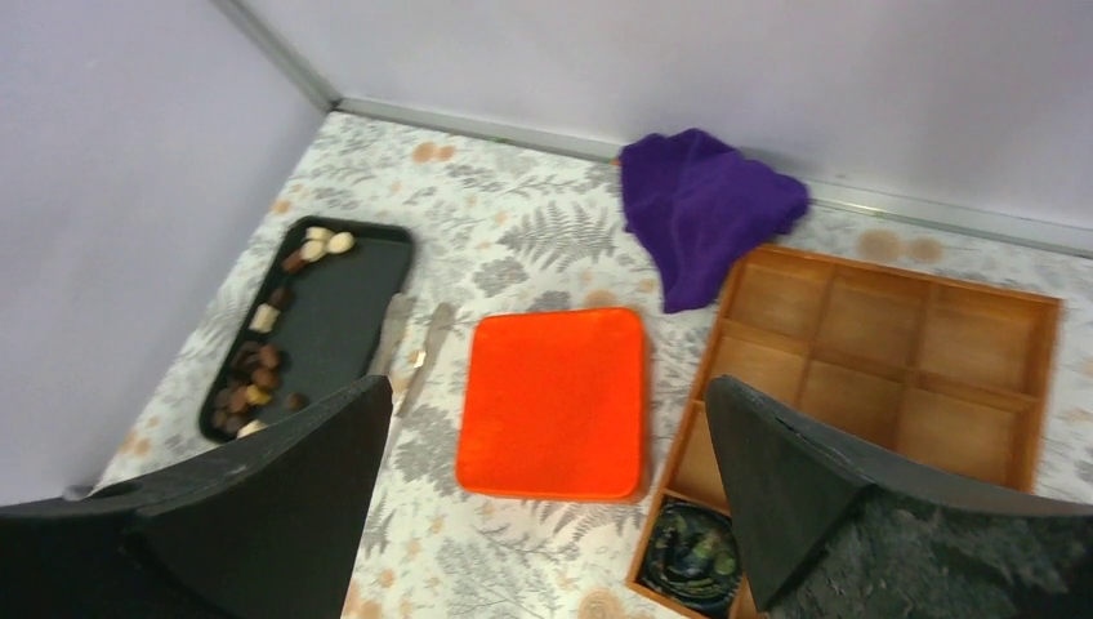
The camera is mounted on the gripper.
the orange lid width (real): 7.2in
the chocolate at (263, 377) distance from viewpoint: 29.3in
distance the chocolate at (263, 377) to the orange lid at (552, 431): 17.4in
